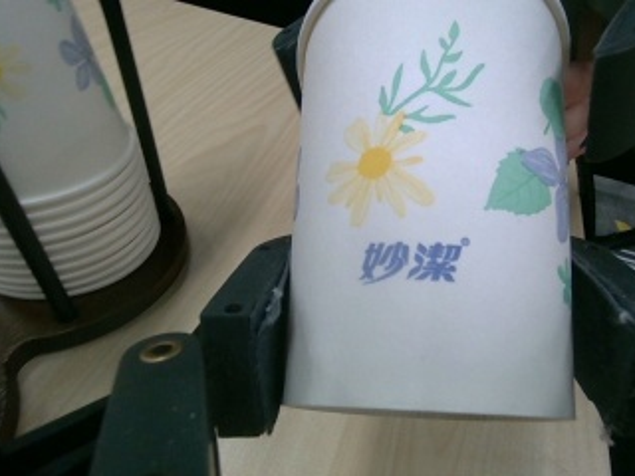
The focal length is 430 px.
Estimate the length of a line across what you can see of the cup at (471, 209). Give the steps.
Real span: about 4.4 cm
Edges: (298, 209), (566, 209)
Span in the image = 566 - 298 = 268 px
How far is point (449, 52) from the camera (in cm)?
6.6
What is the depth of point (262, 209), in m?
0.254
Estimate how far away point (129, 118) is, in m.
0.299
